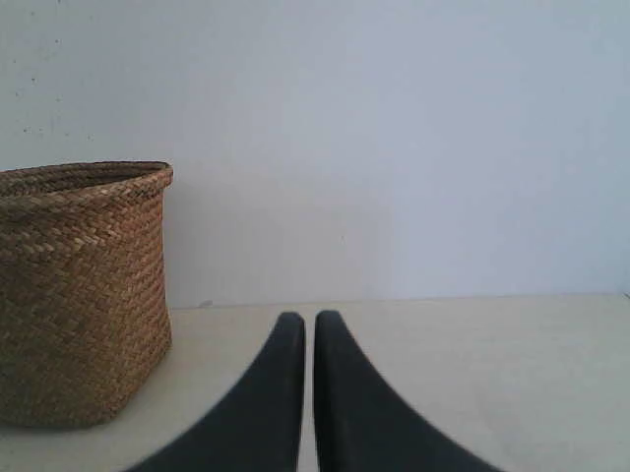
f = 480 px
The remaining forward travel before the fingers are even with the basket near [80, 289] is 30.4cm.
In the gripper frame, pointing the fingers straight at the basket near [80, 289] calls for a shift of 21.3cm left and 15.2cm down.
